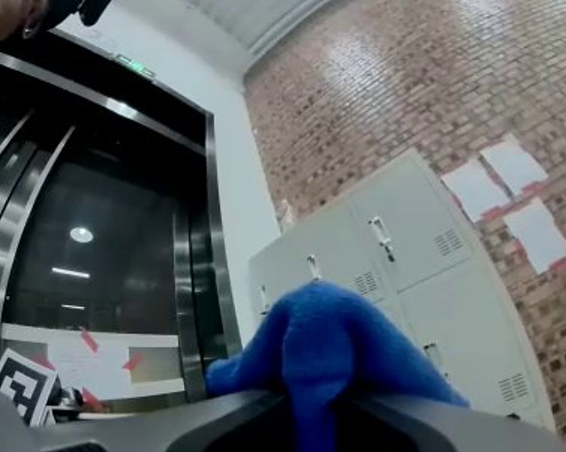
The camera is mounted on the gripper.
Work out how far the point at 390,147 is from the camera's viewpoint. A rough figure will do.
~1.29 m.
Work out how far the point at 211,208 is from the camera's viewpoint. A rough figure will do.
~1.23 m.
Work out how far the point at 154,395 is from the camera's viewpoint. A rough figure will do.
~0.69 m.
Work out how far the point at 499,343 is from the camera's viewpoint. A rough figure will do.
~0.37 m.
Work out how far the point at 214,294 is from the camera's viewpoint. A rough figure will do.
~0.96 m.
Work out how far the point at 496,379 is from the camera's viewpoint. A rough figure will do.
~0.34 m.
